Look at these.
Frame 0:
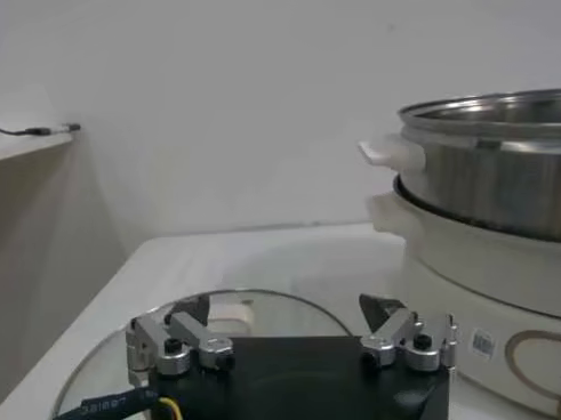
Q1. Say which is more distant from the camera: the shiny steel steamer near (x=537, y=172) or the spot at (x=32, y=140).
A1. spot at (x=32, y=140)

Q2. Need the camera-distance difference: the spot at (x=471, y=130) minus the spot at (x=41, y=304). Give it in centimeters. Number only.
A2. -52.0

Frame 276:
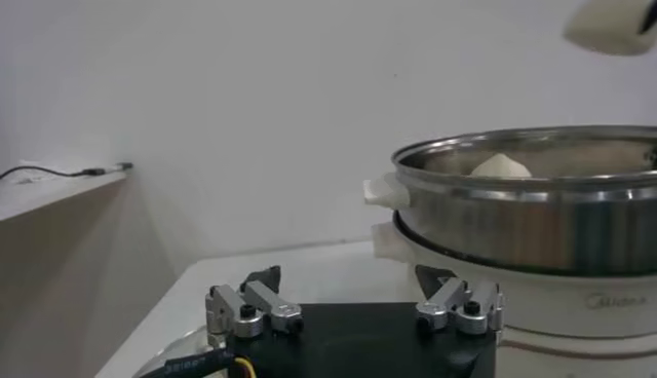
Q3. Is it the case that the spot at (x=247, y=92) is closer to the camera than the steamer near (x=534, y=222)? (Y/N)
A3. N

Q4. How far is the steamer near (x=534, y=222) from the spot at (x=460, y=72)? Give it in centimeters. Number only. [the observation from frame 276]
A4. 47.8

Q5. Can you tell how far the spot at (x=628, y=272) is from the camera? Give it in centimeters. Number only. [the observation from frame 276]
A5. 22.9

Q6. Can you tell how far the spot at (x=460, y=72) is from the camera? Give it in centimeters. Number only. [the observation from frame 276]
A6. 63.5

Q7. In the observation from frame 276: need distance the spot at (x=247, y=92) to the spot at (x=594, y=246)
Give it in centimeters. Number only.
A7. 58.7

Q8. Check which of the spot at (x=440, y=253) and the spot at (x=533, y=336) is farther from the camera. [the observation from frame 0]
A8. spot at (x=440, y=253)

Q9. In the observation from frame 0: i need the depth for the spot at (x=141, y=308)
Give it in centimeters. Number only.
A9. 47.4

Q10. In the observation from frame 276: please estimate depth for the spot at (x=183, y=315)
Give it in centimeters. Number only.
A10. 51.9

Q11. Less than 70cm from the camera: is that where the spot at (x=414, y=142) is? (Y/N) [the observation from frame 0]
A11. Y

